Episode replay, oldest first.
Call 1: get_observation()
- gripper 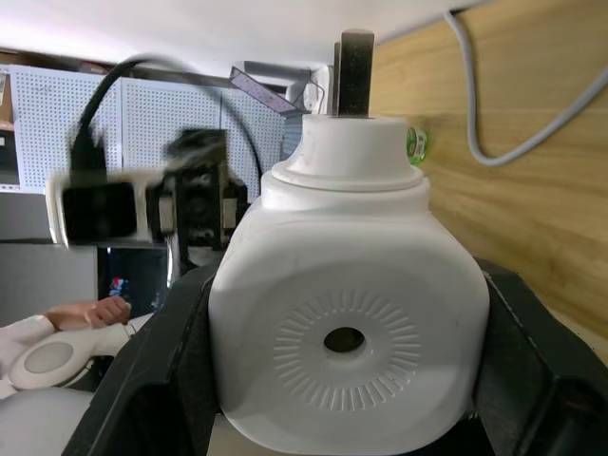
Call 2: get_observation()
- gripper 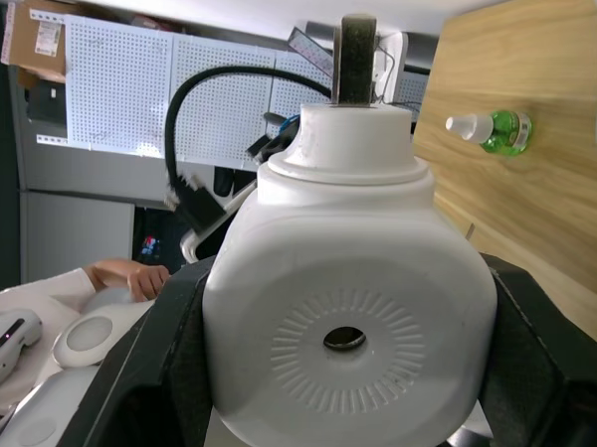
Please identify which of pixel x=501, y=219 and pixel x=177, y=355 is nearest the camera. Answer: Pixel x=177, y=355
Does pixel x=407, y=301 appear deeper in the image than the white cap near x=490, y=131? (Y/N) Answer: N
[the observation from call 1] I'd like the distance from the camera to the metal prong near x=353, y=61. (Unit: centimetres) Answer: 7 cm
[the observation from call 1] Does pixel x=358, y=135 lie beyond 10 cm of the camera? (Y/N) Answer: N
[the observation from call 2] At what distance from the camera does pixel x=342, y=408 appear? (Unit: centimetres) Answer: 8 cm
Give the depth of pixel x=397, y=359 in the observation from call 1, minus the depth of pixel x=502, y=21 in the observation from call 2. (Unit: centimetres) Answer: -37 cm
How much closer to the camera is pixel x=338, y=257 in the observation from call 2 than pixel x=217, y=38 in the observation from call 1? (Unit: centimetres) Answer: 66 cm
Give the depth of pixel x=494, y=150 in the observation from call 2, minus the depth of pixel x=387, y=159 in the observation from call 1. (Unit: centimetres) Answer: 33 cm
